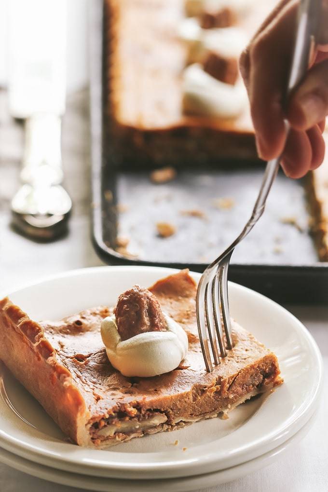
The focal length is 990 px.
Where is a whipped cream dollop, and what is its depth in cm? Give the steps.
Pixel: (144, 349)
Edge pixels: (105, 346), (186, 350)
Size in the image = sqrt((186 - 105)**2 + (350 - 346)**2) = 81 px
Real size ~ 3.4 cm
Distance = focal length * real size / size in the image = 990 * 3.4 / 81 = 41.6 cm
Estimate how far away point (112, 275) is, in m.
0.500
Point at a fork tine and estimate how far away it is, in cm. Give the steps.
Pixel: (202, 325)
Edge pixels: (201, 277), (207, 371)
Size in the image = sqrt((207 - 201)**2 + (371 - 277)**2) = 94 px
Real size ~ 4.2 cm
Distance = focal length * real size / size in the image = 990 * 4.2 / 94 = 44.2 cm
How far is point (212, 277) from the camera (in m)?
0.440
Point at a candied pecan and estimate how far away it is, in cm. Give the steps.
Pixel: (138, 313)
Edge pixels: (118, 298), (165, 330)
Size in the image = sqrt((165 - 118)**2 + (330 - 298)**2) = 57 px
Real size ~ 2.4 cm
Distance = focal length * real size / size in the image = 990 * 2.4 / 57 = 41.7 cm
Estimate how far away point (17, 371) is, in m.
0.434
